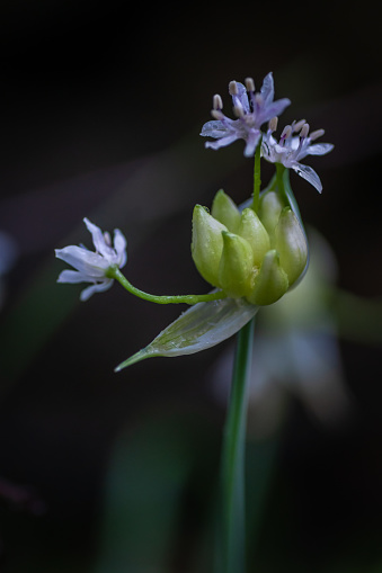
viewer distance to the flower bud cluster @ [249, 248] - 11.1 cm
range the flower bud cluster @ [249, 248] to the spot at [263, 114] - 1.5 cm
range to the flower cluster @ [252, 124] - 10.9 cm
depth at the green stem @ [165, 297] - 10.7 cm
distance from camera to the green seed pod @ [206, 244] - 11.2 cm
